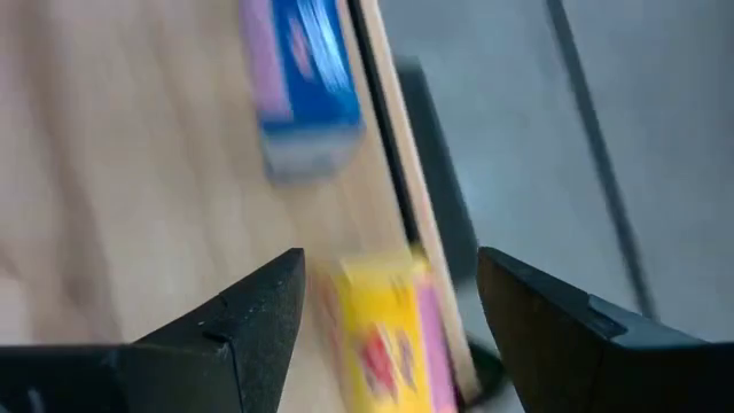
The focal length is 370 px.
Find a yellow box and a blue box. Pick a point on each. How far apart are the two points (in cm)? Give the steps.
Yellow box: at (387, 333), depth: about 13.9 cm
Blue box: at (301, 84), depth: about 14.6 cm
Difference in the image plane: about 10.1 cm
Depth difference = 14.6 - 13.9 = 0.7 cm
Total distance = sqrt(difference in the image plane^2 + depth difference^2) = sqrt(10.1^2 + 0.7^2) = 10.1 cm
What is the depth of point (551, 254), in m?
1.28
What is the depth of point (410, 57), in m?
1.25
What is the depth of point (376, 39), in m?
0.31
